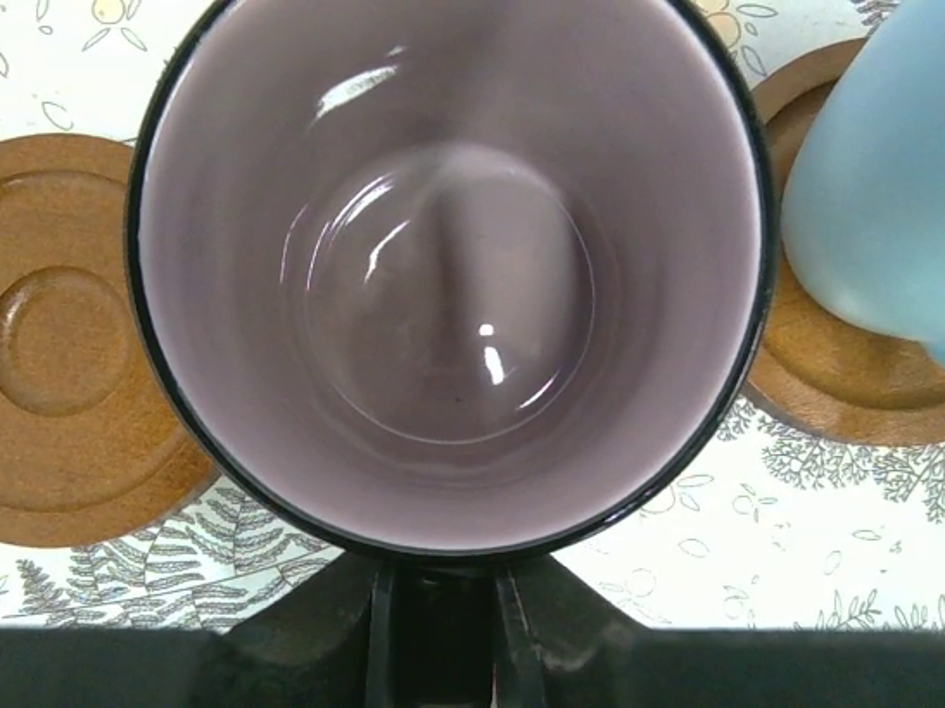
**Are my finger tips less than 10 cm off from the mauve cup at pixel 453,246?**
Yes

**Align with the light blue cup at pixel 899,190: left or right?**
The side of the gripper that the light blue cup at pixel 899,190 is on is the right.

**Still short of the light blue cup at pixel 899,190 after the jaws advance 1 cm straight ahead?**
Yes

